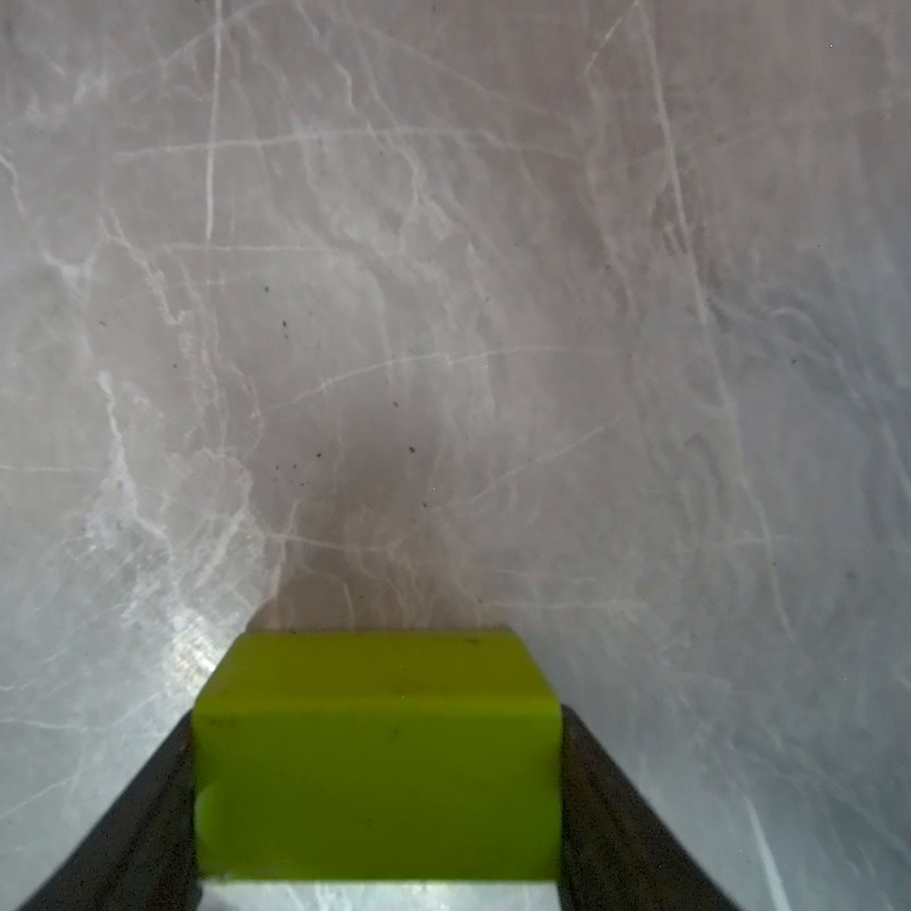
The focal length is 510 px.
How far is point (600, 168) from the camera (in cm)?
11.0
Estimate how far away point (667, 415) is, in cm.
11.1
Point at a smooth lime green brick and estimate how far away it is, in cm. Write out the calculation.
Location: (378, 745)
Edges: (194, 756), (559, 756)
Size in pixels = 559 - 194 = 365 px
Real size ~ 5.7 cm
Distance = focal length * real size / size in pixels = 510 * 5.7 / 365 = 8.0 cm
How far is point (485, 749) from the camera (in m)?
0.078
